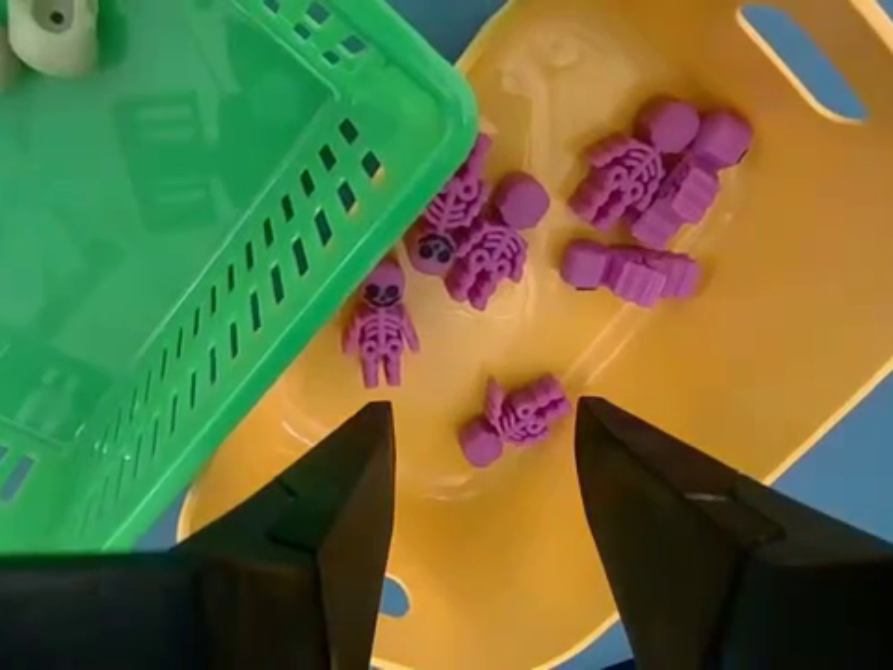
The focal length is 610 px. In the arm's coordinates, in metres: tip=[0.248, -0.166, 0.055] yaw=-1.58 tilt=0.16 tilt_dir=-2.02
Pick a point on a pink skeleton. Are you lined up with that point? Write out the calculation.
Pink skeleton: at (380, 328)
Spot straight below the gripper: (434, 313)
Offset right in the image ≈ -0.014 m
Offset up in the image ≈ -0.001 m
Image right, in the arm's axes = (cos(yaw), sin(yaw)) = (cos(-1.58), sin(-1.58)) = (-0.009, -1.000)
Image up, in the arm's axes = (-sin(yaw), cos(yaw)) = (1.000, -0.009)
Move = offset right × image right + offset up × image up = -0.014 × (-0.009, -1.000) + (-0.001) × (1.000, -0.009) = (-0.001, 0.014) m
Goal = tip + move = (0.248, -0.166) + (-0.001, 0.014) = (0.247, -0.152) m
Length of the move = √((-0.001)² + 0.014²) = 0.014 m
Lined up (within 0.02 m)? 0.014 < 0.02, so yes
